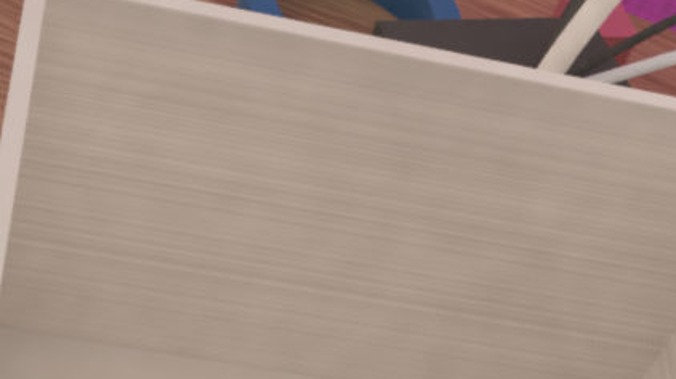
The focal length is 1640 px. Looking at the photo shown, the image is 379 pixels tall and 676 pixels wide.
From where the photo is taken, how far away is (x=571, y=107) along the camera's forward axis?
525 mm

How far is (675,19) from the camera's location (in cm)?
60.5

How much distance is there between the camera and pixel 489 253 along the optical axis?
57.6 centimetres

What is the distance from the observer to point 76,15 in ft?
1.620

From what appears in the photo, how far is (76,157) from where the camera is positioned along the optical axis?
538mm

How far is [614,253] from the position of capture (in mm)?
577

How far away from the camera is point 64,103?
0.520 metres

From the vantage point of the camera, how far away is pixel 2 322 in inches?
23.65

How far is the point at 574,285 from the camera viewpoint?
23.20 inches
